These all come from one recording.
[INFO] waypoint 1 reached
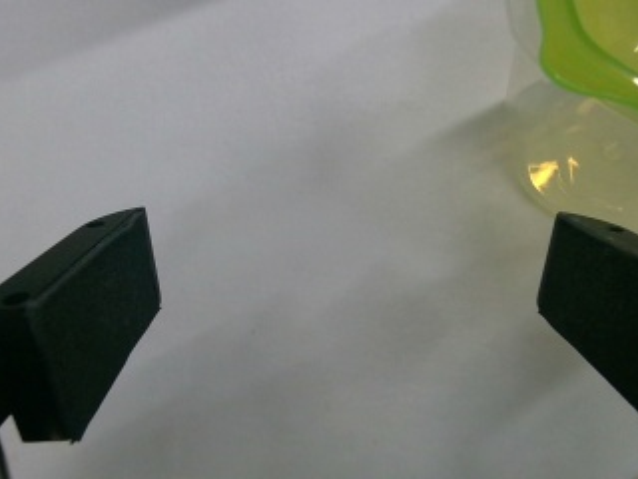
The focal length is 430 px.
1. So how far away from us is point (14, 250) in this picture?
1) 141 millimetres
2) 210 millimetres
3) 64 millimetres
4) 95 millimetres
1) 141 millimetres
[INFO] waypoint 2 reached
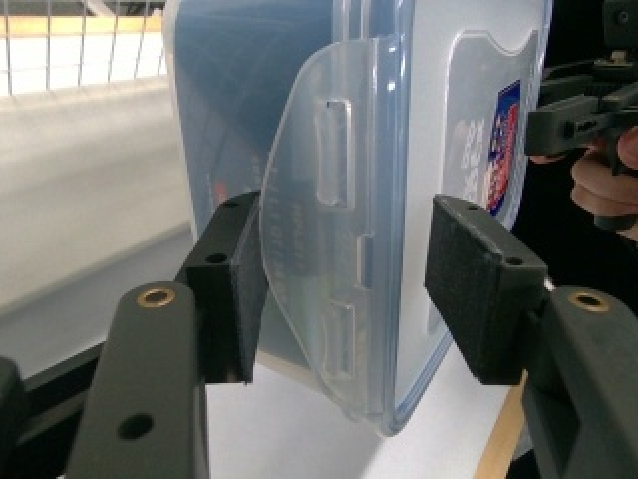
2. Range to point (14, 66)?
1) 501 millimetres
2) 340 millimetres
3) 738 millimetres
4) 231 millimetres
2) 340 millimetres
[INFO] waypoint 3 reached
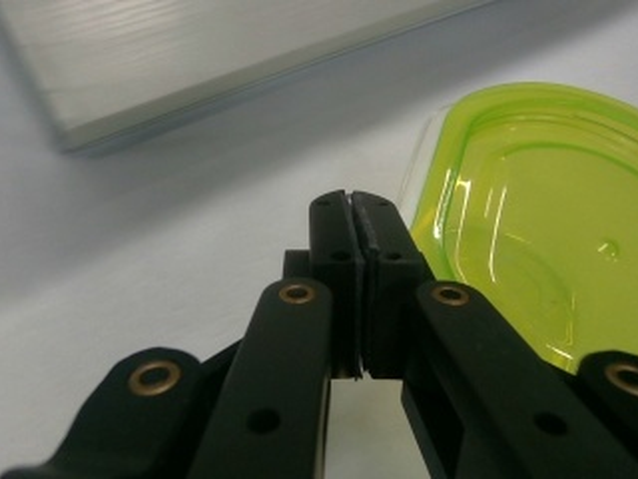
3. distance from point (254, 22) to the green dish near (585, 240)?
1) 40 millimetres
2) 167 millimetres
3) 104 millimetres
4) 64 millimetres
2) 167 millimetres
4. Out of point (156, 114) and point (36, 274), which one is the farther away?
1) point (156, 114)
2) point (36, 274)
1) point (156, 114)
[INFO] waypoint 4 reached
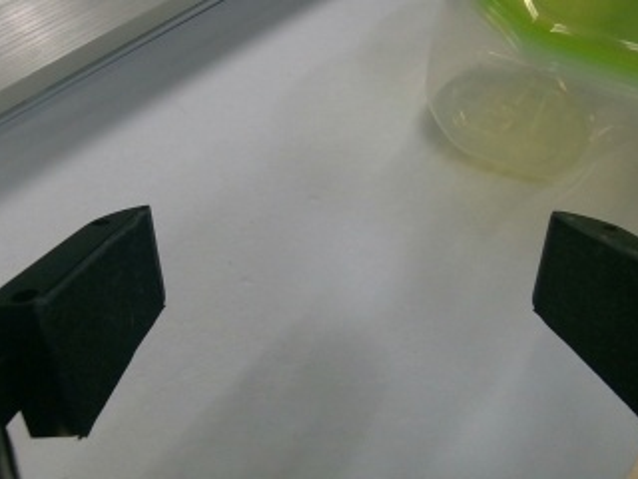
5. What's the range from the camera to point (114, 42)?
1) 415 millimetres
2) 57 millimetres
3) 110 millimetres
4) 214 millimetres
4) 214 millimetres
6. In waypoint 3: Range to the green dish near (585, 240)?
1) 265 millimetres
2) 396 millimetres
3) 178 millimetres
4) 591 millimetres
3) 178 millimetres
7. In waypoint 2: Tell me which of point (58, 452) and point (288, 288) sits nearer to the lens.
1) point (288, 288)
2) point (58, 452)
2) point (58, 452)
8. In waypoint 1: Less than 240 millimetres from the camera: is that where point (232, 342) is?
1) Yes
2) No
1) Yes
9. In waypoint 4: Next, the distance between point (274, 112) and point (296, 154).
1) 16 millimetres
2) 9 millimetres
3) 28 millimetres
3) 28 millimetres
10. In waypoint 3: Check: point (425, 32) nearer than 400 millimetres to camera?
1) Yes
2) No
1) Yes
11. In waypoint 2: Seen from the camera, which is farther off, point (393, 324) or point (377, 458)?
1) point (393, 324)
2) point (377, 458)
2) point (377, 458)
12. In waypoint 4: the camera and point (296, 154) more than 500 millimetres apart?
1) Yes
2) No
2) No
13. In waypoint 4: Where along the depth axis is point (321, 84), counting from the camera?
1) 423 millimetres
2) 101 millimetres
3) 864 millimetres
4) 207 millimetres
4) 207 millimetres
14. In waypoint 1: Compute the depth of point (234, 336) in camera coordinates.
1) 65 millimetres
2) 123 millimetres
2) 123 millimetres
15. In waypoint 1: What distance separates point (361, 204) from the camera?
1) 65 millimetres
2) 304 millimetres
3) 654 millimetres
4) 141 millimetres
4) 141 millimetres
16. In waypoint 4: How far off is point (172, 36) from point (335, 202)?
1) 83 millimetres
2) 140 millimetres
2) 140 millimetres
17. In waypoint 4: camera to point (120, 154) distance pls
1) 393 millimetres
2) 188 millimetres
2) 188 millimetres
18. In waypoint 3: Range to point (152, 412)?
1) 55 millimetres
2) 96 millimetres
1) 55 millimetres
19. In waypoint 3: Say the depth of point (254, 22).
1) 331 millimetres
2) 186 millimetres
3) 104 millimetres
2) 186 millimetres
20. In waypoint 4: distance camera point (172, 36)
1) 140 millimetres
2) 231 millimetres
2) 231 millimetres
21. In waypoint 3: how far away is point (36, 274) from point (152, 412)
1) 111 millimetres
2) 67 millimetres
1) 111 millimetres
